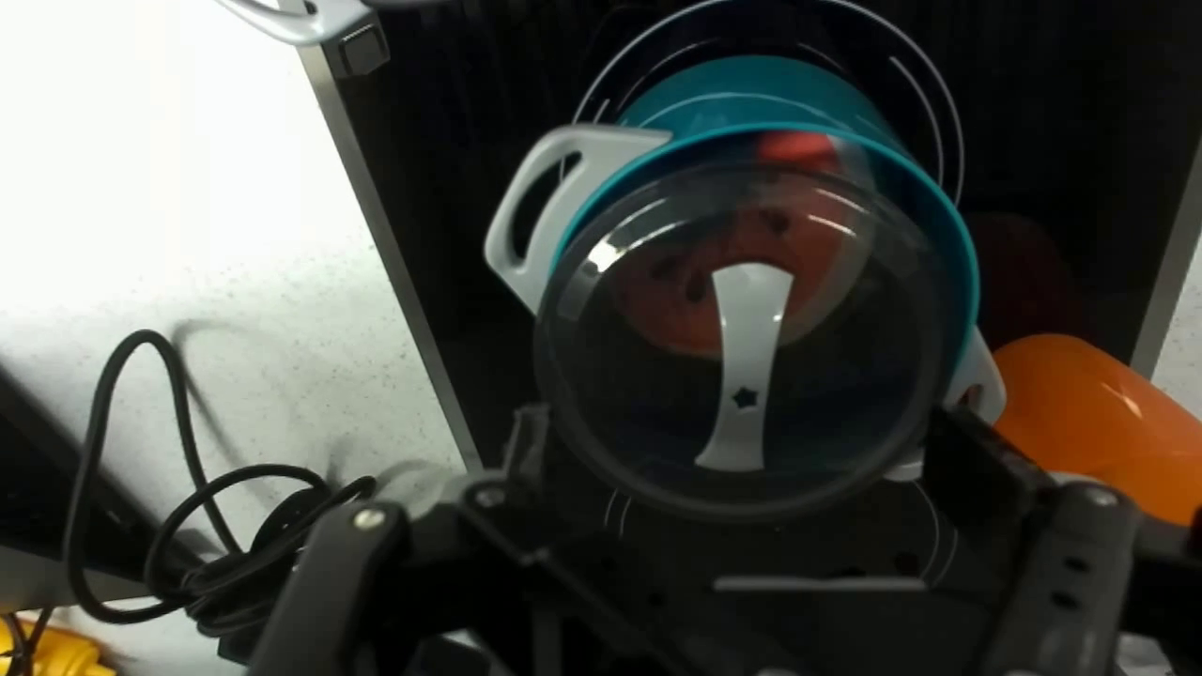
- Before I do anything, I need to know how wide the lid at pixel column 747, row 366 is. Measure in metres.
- Best guess: 0.102 metres.
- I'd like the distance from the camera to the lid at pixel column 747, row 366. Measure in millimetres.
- 170 millimetres from the camera.
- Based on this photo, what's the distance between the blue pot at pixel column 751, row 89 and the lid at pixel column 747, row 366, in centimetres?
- About 7.0 centimetres.
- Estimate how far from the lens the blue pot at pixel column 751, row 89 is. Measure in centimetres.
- Depth: 17.5 centimetres.
